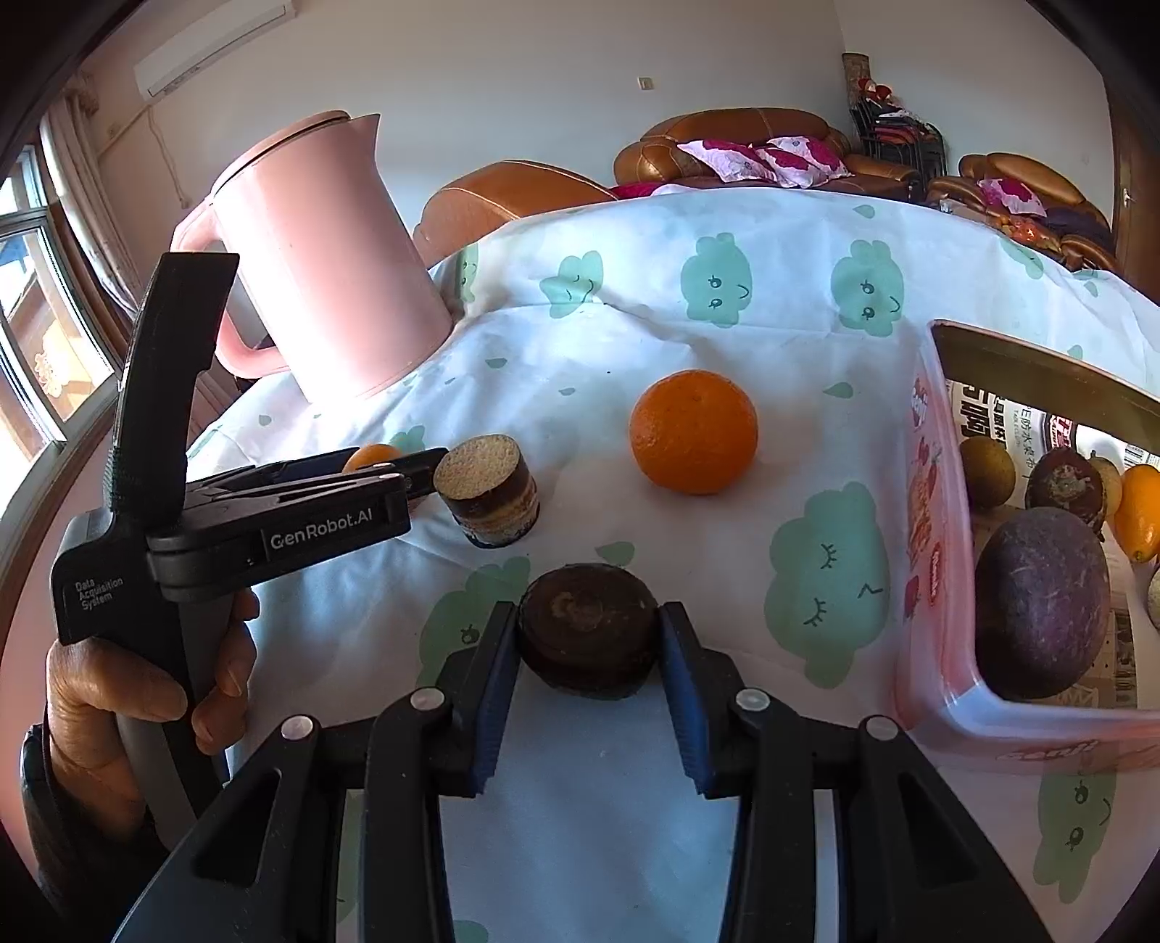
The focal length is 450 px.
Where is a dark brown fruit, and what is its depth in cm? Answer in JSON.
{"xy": [586, 629], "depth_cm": 10.7}
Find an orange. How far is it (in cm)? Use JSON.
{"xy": [694, 423], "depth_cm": 14.2}
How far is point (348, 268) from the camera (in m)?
0.240
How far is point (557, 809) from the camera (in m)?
0.099
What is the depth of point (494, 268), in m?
0.303
